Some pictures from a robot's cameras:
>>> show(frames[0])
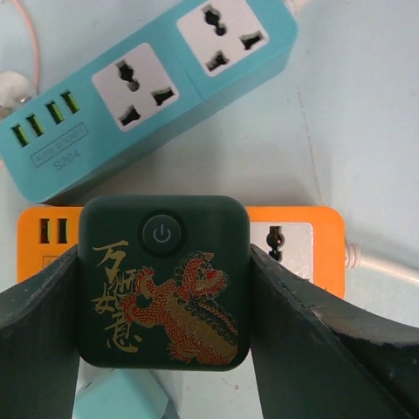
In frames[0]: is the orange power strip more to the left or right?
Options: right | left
left
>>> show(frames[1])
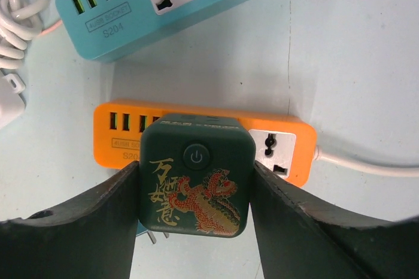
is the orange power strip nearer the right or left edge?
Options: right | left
left
